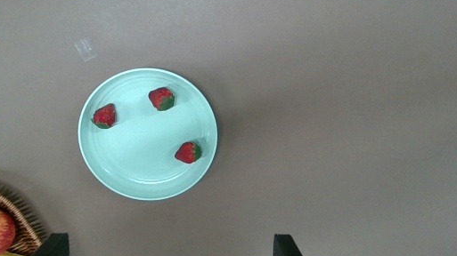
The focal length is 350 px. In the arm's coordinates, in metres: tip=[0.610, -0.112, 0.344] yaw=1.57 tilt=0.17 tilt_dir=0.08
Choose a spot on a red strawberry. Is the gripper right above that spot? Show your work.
Red strawberry: at (162, 98)
Spot straight below the gripper: (183, 94)
Error right in the image ≈ -0.028 m
Error up in the image ≈ -0.001 m
Image right, in the arm's axes = (cos(yaw), sin(yaw)) = (cos(1.57), sin(1.57)) = (0.001, 1.000)
Image up, in the arm's axes = (-sin(yaw), cos(yaw)) = (-1.000, 0.001)
Move = error right × image right + error up × image up = -0.028 × (0.001, 1.000) + (-0.001) × (-1.000, 0.001) = (0.001, -0.028) m
Goal = tip + move = (0.610, -0.112) + (0.001, -0.028) = (0.611, -0.140) m
Distance to move = √(0.001² + (-0.028)²) = 0.028 m
Lined up (within 0.02 m)? 0.028 ≥ 0.02, so no
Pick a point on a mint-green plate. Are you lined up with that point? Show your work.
Mint-green plate: at (129, 156)
Spot straight below the gripper: (183, 94)
Error right in the image ≈ -0.083 m
Error up in the image ≈ -0.092 m
Image right, in the arm's axes = (cos(yaw), sin(yaw)) = (cos(1.57), sin(1.57)) = (0.001, 1.000)
Image up, in the arm's axes = (-sin(yaw), cos(yaw)) = (-1.000, 0.001)
Move = error right × image right + error up × image up = -0.083 × (0.001, 1.000) + (-0.092) × (-1.000, 0.001) = (0.092, -0.083) m
Goal = tip + move = (0.610, -0.112) + (0.092, -0.083) = (0.702, -0.195) m
Distance to move = √(0.092² + (-0.083)²) = 0.124 m
Lined up (within 0.02 m)? 0.124 ≥ 0.02, so no
